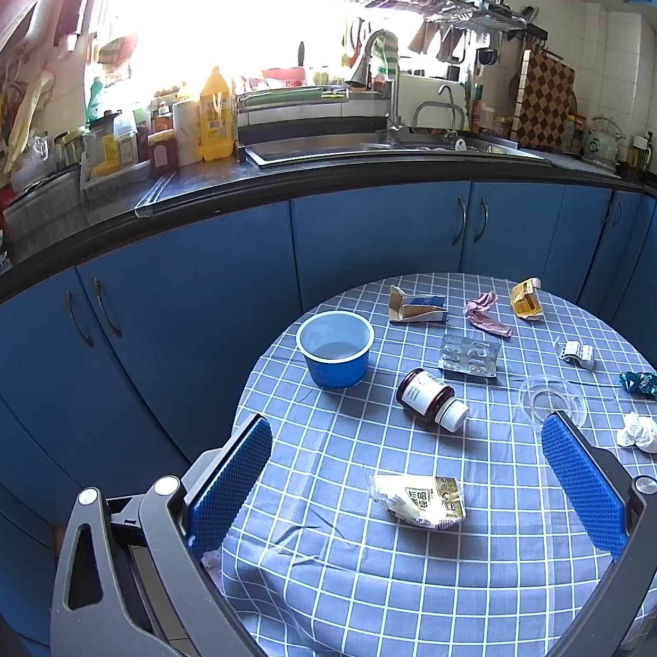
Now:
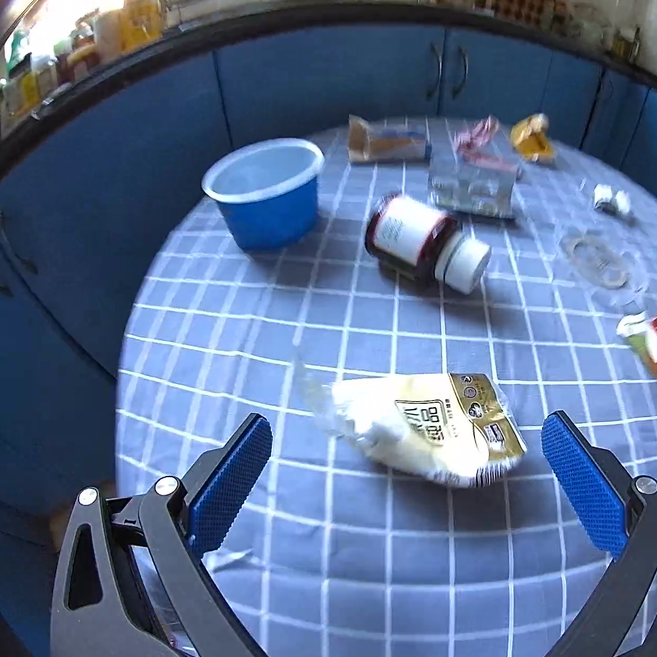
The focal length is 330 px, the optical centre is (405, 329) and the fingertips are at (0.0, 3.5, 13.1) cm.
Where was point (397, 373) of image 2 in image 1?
[408, 473]
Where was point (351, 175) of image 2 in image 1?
[390, 333]
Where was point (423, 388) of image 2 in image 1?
[420, 482]
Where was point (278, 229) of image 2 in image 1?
[343, 378]
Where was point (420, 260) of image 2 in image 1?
[427, 412]
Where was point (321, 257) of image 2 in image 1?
[368, 399]
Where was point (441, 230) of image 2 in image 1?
[441, 395]
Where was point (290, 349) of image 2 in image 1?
[349, 454]
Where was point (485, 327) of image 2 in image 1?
[461, 452]
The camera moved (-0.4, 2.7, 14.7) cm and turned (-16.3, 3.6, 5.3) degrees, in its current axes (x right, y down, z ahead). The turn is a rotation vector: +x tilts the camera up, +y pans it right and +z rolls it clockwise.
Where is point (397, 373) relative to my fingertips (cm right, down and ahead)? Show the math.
Match in image 1: (408, 473)
Lens distortion: small
Without the rotation = (408, 473) rotated by (16.3, -3.6, -5.3) degrees = (396, 371)
Disparity in y = 371 − 373 = -2 px, too small to triangulate
Estimated depth ≈ 16.8 cm
Right of the camera = (x − centre x) × depth / focal length = (397 − 405) × 16.8 / 330 = -0.4 cm
Down from the camera = (y − centre y) × depth / focal length = (373 − 329) × 16.8 / 330 = 2.2 cm
Offset = (right, down, depth) − fingertips = (-0.4, 2.2, 16.8) − (0.0, 3.5, 13.1) = (-0.4, -1.3, 3.7) cm
Would the fingertips close on that exact spot? no
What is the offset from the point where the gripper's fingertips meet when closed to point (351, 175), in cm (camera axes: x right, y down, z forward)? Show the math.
Match in image 1: (390, 333)
Lens distortion: too large to triangulate
Estimated depth ≈ 27.9 cm
Right of the camera ≈ -5.0 cm
Down from the camera ≈ -14.2 cm
Offset = (right, down, depth) − fingertips = (-5.0, -14.2, 27.9) − (0.0, 3.5, 13.1) = (-5.0, -17.7, 14.8) cm
Would the fingertips close on that exact spot? no
